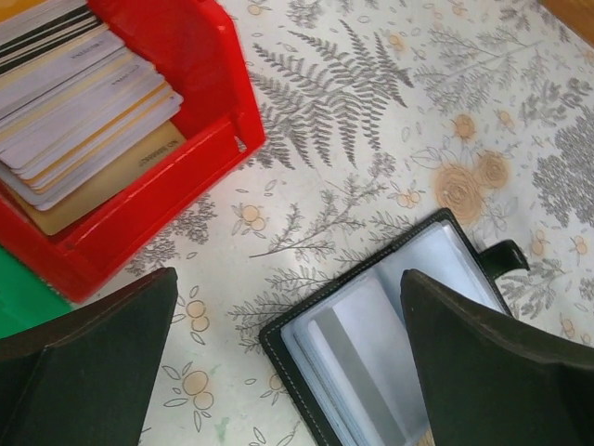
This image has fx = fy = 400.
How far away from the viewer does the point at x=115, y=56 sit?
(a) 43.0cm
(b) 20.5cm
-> (b)
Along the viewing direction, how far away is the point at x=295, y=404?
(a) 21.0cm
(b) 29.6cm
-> (a)
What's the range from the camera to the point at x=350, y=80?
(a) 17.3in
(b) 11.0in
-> (b)
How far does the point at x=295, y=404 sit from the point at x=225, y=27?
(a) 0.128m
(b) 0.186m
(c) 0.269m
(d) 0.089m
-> (b)
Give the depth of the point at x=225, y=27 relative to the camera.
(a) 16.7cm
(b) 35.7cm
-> (a)
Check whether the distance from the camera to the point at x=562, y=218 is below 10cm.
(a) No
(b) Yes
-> (a)
